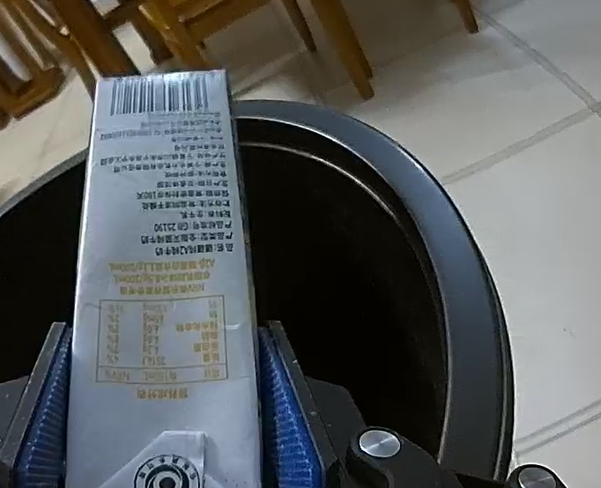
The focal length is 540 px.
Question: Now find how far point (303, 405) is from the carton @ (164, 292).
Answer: 0.041 meters

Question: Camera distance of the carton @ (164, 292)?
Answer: 0.115 meters

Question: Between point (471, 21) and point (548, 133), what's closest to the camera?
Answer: Point (548, 133)

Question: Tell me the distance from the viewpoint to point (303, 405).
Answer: 0.094 meters

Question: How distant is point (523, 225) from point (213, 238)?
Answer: 1.071 meters

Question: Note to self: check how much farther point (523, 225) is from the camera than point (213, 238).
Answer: 0.952 meters

